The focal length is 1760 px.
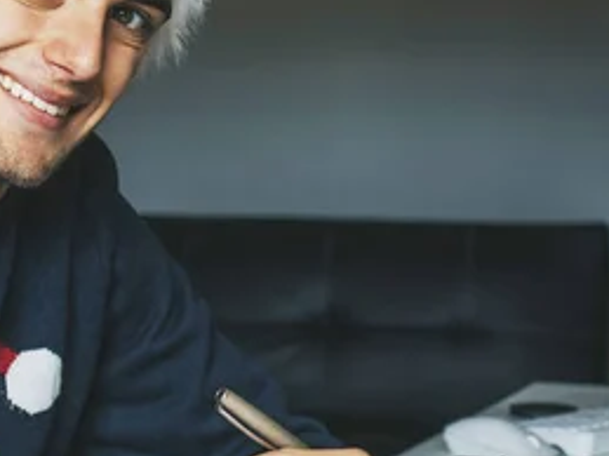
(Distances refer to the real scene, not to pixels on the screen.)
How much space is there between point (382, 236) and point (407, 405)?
61cm

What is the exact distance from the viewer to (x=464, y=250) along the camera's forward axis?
387cm

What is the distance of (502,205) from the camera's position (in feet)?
13.9

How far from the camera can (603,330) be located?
375 centimetres

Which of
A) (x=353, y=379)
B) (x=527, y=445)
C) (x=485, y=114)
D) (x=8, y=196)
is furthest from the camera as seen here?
(x=485, y=114)

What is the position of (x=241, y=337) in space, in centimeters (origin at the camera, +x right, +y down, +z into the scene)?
(-14, 24, 392)

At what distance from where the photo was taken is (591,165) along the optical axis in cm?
416

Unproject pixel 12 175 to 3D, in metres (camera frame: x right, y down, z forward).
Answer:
(-0.22, -0.04, 1.30)

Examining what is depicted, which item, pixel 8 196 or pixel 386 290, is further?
pixel 386 290

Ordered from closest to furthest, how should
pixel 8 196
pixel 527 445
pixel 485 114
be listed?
pixel 8 196, pixel 527 445, pixel 485 114

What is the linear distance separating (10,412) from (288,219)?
2.64 metres

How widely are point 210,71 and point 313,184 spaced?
396 mm

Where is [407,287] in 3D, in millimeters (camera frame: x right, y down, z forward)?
(227, 132, 3868)

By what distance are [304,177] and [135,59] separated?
302cm

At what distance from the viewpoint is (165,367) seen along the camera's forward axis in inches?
63.1

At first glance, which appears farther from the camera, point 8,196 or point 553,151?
point 553,151

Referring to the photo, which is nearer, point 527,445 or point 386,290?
point 527,445

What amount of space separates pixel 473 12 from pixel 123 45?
9.67 ft

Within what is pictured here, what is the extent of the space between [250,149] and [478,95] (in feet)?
1.98

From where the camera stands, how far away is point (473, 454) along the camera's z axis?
6.17 feet

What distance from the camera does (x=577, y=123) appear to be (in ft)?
13.7

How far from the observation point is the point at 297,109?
4.38m

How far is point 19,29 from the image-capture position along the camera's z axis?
4.12ft
